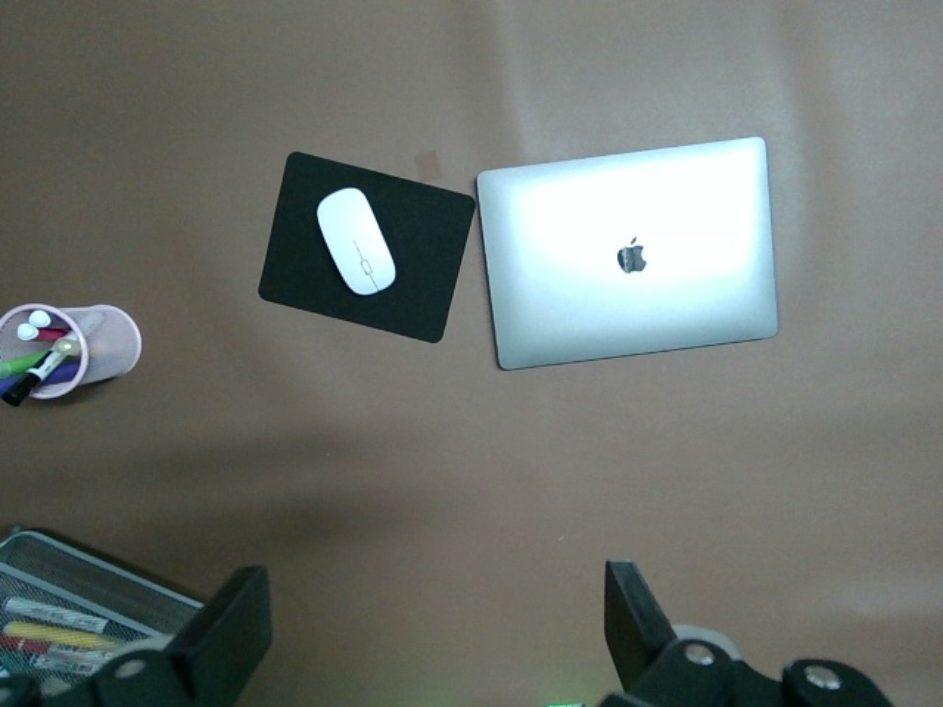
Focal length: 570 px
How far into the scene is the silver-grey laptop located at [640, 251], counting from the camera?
603mm.
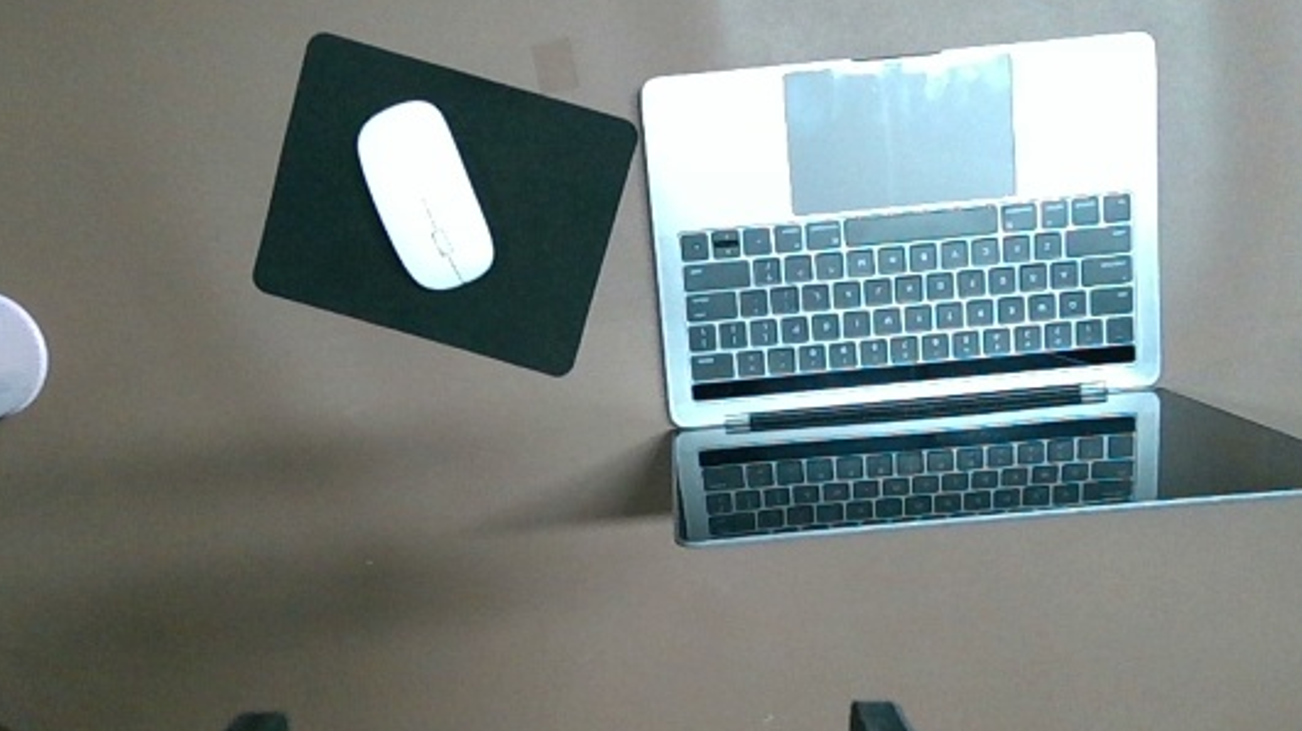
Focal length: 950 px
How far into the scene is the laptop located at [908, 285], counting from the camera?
574mm.
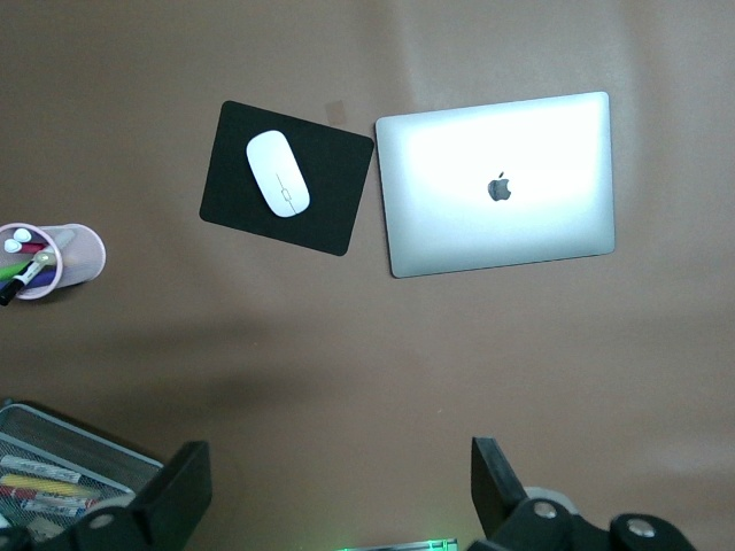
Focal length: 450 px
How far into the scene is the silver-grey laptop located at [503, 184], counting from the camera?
586mm.
